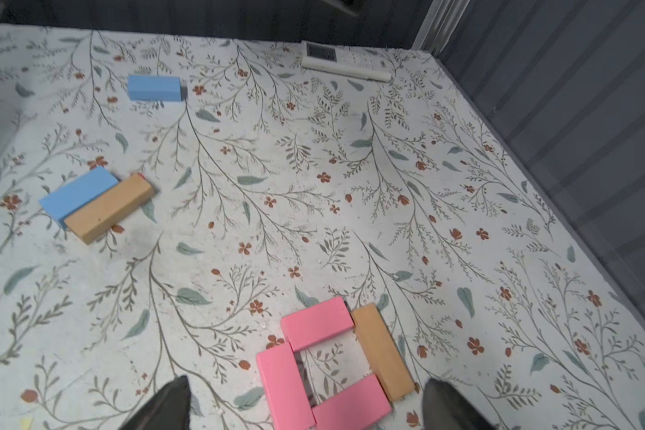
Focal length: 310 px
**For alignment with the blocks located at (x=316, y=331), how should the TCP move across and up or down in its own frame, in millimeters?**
right: 3mm and down: 114mm

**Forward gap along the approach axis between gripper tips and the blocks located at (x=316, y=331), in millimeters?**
140mm

